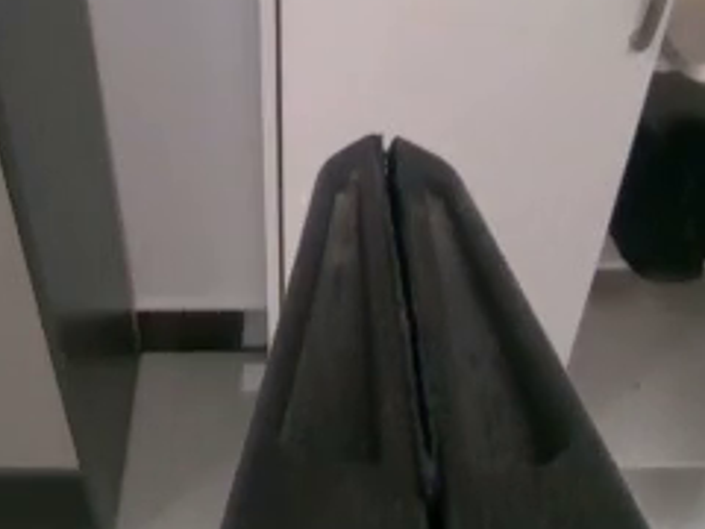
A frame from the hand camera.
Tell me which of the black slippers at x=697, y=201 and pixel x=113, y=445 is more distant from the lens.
pixel x=113, y=445
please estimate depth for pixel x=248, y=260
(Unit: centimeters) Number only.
102.0
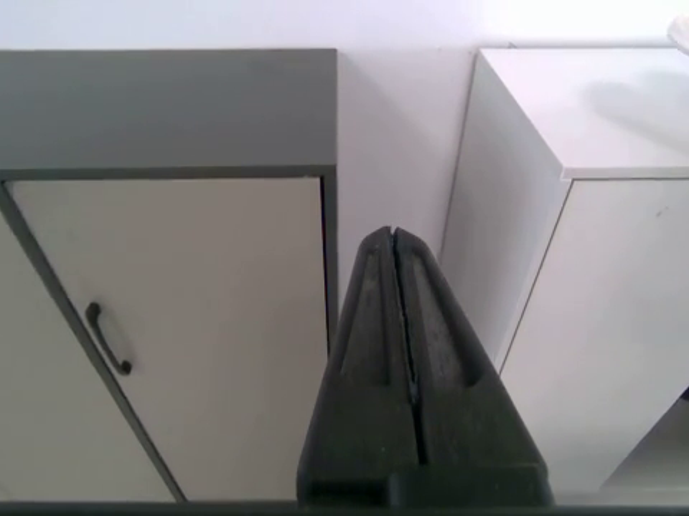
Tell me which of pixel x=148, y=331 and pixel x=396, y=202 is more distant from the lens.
pixel x=396, y=202
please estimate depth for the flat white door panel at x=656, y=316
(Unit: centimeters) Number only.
42.0
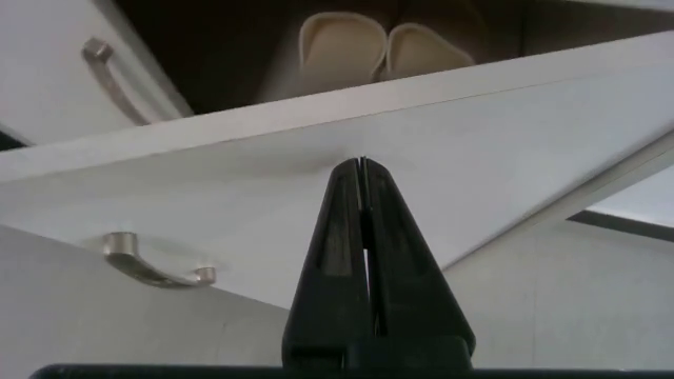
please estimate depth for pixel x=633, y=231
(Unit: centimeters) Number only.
94.8
